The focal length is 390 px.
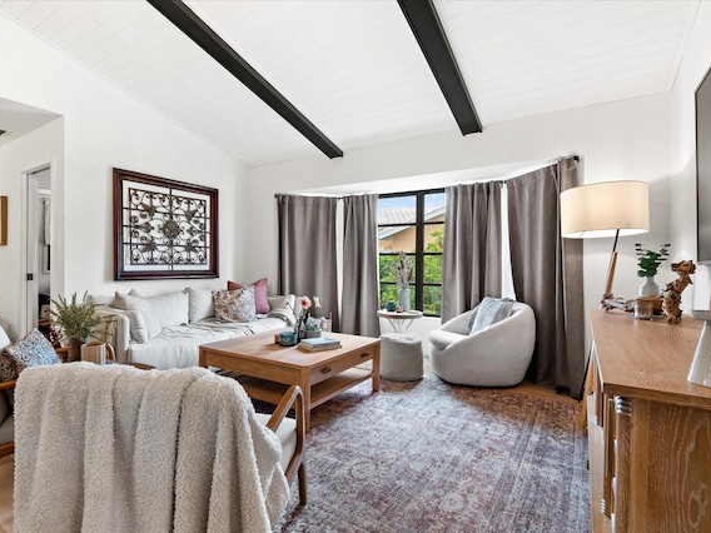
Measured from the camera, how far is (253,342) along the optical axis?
10.5ft

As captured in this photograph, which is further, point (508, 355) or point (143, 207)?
point (143, 207)

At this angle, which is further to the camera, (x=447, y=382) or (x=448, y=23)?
(x=447, y=382)

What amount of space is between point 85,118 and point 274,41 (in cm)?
205

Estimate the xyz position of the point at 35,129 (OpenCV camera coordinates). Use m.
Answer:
(-3.21, -1.38, 3.79)

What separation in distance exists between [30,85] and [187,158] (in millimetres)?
1565

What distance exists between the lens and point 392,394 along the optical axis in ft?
10.6

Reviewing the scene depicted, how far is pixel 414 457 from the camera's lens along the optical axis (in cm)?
221

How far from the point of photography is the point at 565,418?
111 inches

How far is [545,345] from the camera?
358cm

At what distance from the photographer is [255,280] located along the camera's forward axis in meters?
5.33

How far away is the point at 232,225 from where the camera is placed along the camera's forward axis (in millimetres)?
5196

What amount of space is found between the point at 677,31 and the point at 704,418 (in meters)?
2.82

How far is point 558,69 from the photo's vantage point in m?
2.96

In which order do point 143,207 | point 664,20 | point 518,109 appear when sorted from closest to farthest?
point 664,20
point 518,109
point 143,207

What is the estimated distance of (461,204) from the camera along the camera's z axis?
430 cm

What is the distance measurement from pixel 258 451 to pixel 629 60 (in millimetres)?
3397

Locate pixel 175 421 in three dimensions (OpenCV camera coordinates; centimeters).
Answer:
(-48, 41, 101)

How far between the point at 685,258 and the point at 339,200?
141 inches

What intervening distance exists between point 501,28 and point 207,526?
3.14 meters

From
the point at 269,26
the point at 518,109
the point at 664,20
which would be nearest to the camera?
the point at 664,20

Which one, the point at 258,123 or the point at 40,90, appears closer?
the point at 40,90

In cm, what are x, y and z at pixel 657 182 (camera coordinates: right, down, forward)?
(229, -64, 303)
